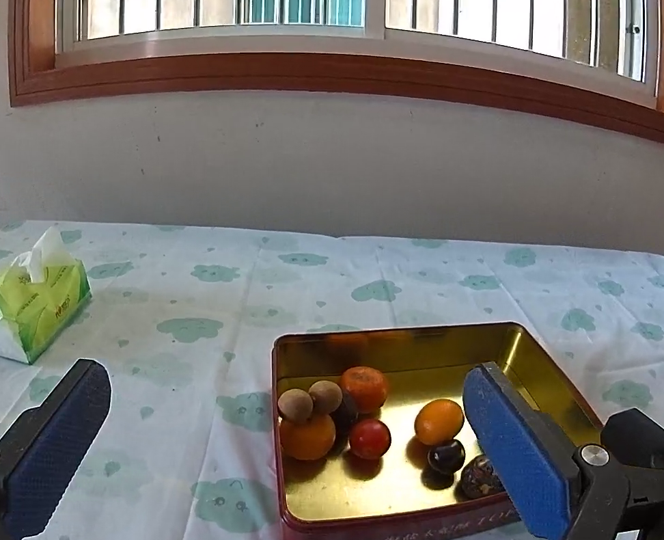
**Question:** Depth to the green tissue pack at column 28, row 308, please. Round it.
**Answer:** 33 cm

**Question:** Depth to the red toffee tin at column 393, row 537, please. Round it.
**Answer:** 21 cm

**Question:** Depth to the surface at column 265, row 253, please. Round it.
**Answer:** 60 cm

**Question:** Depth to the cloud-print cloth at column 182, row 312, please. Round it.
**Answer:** 45 cm

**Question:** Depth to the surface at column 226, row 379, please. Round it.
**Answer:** 36 cm

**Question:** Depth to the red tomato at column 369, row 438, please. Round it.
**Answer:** 28 cm

